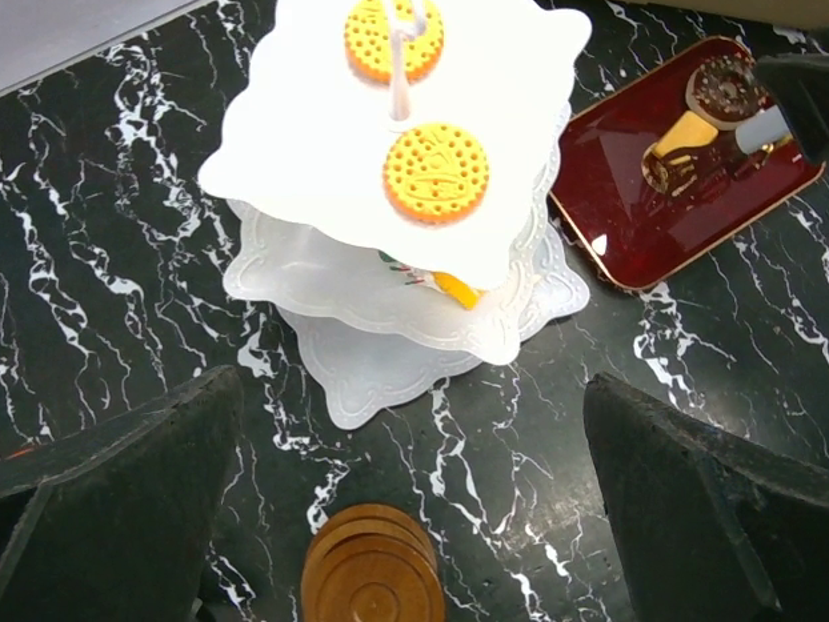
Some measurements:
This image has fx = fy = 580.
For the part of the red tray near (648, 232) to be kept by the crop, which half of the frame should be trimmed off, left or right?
left
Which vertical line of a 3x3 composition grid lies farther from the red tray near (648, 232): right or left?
left
